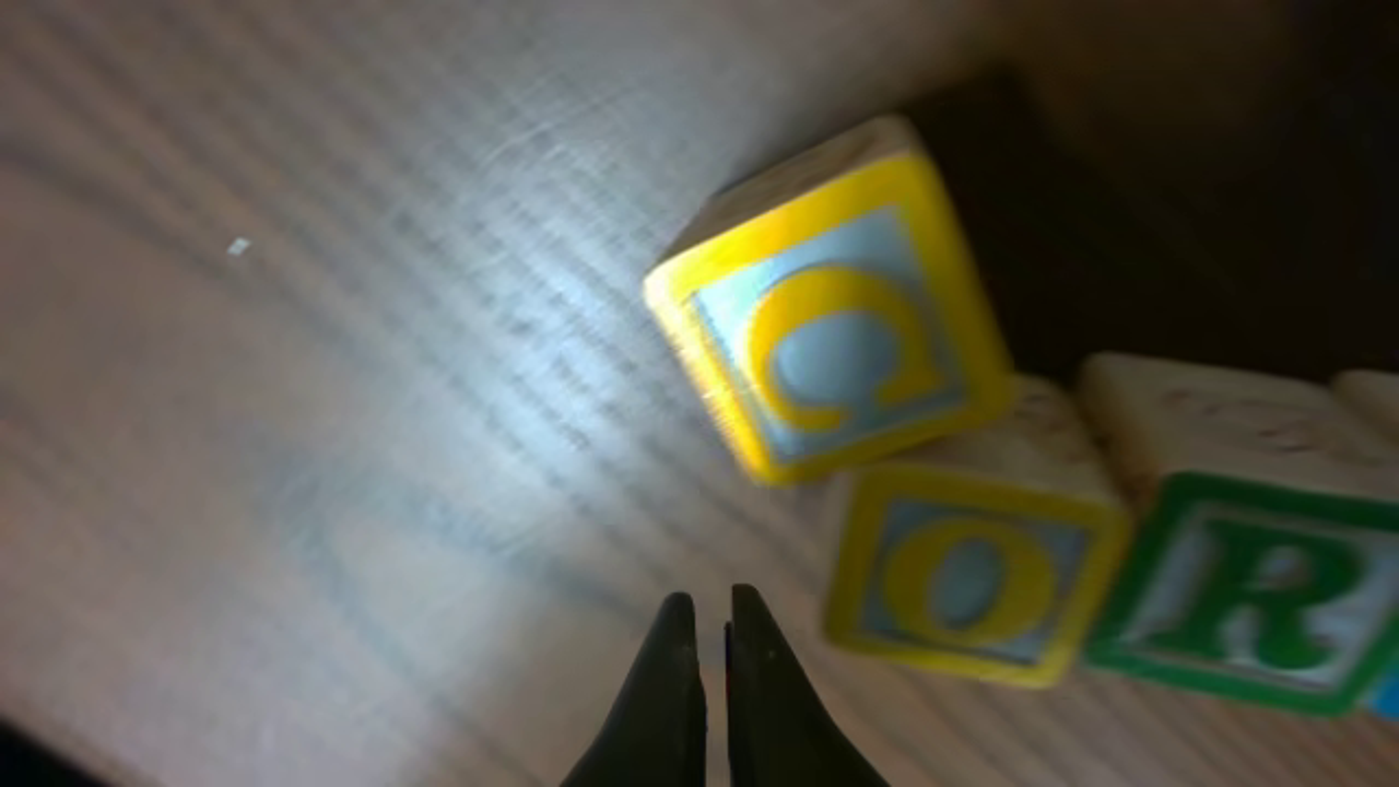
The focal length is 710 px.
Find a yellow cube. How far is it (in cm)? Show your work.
Location: (814, 291)
Edge pixels: (695, 385), (966, 253)
Apparent span = sqrt((966 - 695)^2 + (385 - 253)^2) = 301 px
Real span: about 3.1 cm
Distance from the camera = focal length * real span / apparent span = 710 * 3.1 / 301 = 7.3 cm
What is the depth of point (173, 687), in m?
0.184
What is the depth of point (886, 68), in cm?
8.8
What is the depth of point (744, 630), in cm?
8.0
